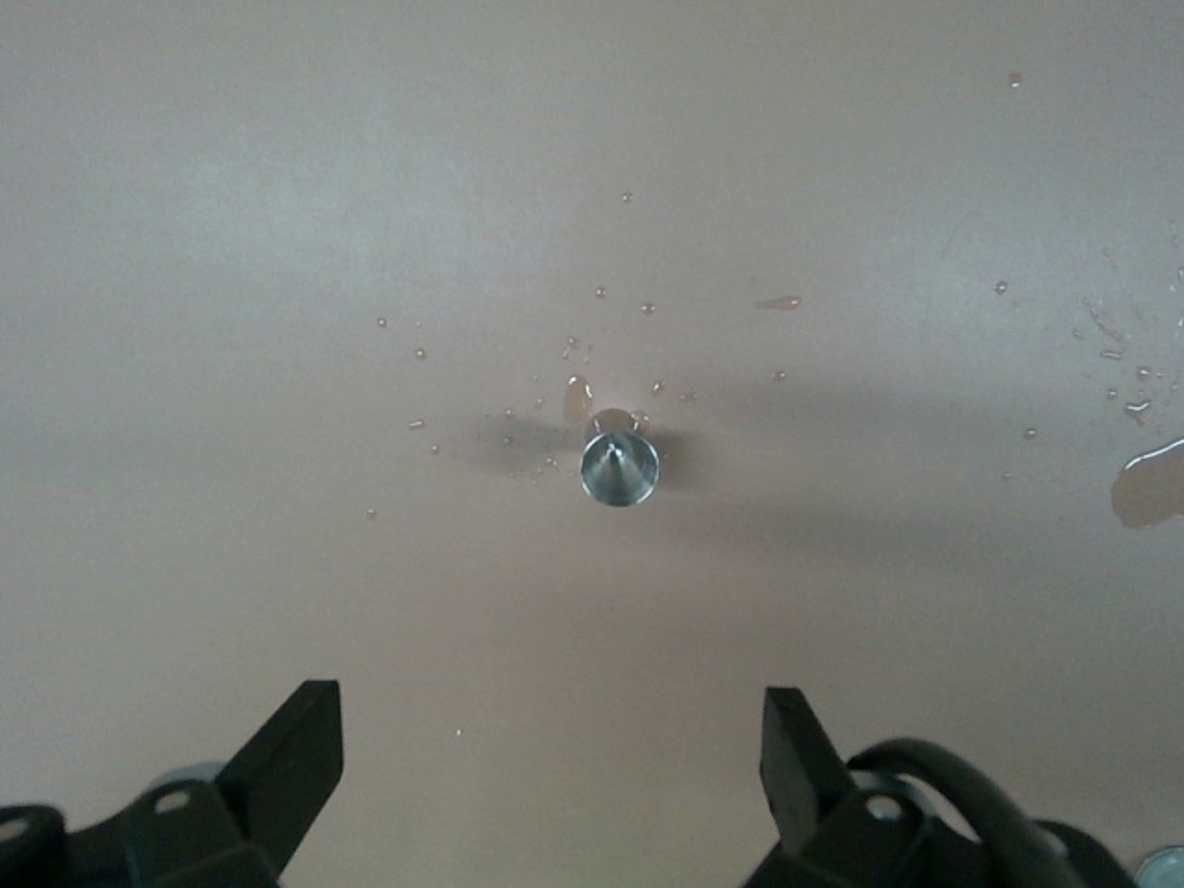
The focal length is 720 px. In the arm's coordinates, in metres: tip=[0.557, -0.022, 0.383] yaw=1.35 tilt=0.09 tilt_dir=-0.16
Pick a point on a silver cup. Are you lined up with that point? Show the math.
Silver cup: pixel (618, 467)
Spot straight below the gripper: (581, 444)
Error right in the image ≈ 0.025 m
Error up in the image ≈ 0.004 m
Image right, in the arm's axes = (cos(yaw), sin(yaw)) = (cos(1.35), sin(1.35)) = (0.219, 0.976)
Image up, in the arm's axes = (-sin(yaw), cos(yaw)) = (-0.976, 0.219)
Move = error right * image right + error up * image up = 0.025 * (0.219, 0.976) + 0.004 * (-0.976, 0.219) = (0.002, 0.025) m
New position = tip + move = (0.557, -0.022) + (0.002, 0.025) = (0.559, 0.003) m
Length of the move = sqrt(0.002^2 + 0.025^2) = 0.025 m
Lined up (within 0.02 m)? 0.025 >= 0.02, so no
